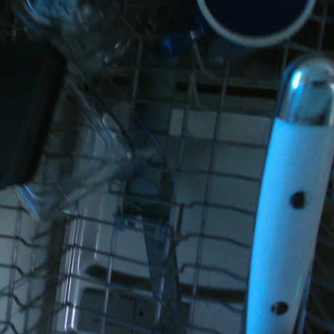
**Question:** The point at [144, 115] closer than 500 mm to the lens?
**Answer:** yep

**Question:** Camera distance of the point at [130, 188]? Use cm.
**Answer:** 41.1 cm or so.

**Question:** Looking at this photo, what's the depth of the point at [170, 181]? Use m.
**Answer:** About 0.412 m from the camera.

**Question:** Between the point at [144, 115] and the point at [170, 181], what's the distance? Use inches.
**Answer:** It's about 2.7 in.

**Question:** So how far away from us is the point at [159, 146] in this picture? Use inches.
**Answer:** Maybe 15.9 in.

